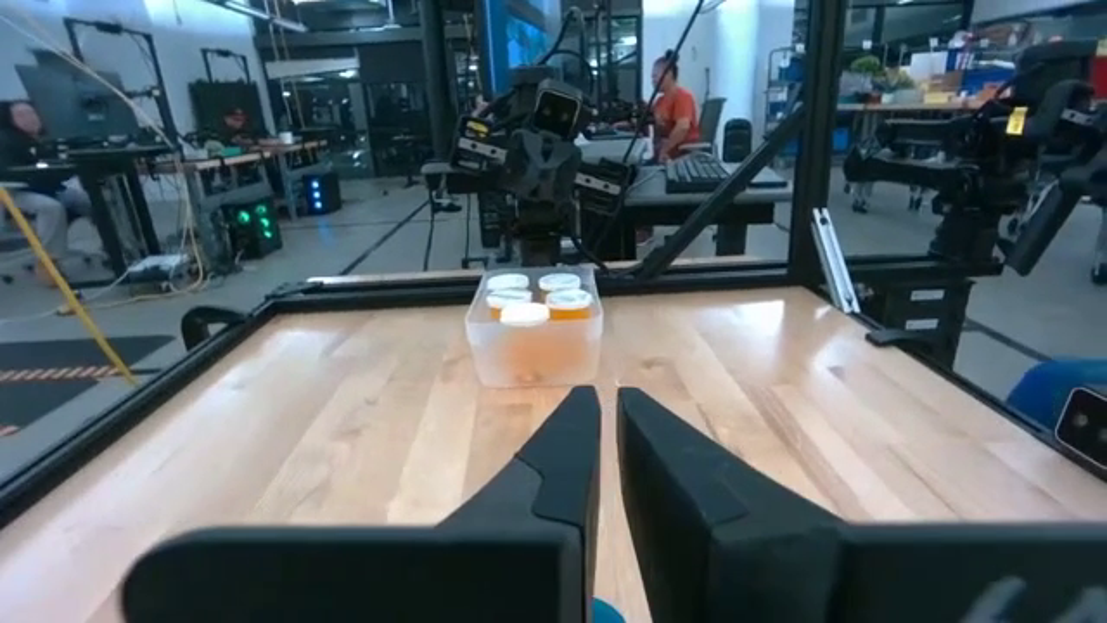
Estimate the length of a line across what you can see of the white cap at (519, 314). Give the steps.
Real size ≈ 4.4 cm
Edges: (500, 314), (549, 314)
Size in pixels = 549 - 500 = 49 px
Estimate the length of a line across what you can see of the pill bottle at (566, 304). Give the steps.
Real size ≈ 4.1 cm
Edges: (547, 304), (590, 304)
Size in pixels = 590 - 547 = 43 px
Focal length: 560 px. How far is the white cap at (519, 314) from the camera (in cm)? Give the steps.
Distance = focal length · real size / size in pixels = 560 · 4.4 / 49 = 50.3 cm
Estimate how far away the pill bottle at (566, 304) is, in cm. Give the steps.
Distance = focal length · real size / size in pixels = 560 · 4.1 / 43 = 53.4 cm
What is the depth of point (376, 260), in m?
3.854
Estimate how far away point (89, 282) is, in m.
3.943
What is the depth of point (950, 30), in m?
4.297
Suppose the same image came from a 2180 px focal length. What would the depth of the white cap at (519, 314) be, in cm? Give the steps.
Distance = focal length · real size / size in pixels = 2180 · 4.4 / 49 = 195.8 cm
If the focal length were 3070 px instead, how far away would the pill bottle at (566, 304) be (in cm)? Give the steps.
Distance = focal length · real size / size in pixels = 3070 · 4.1 / 43 = 292.7 cm
